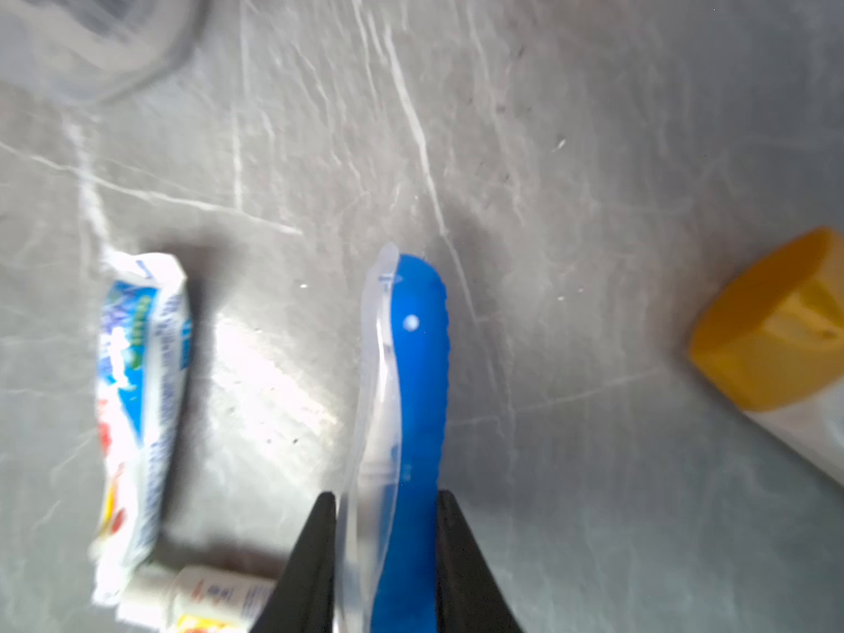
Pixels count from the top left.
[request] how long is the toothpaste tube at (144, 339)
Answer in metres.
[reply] Approximately 0.096 metres
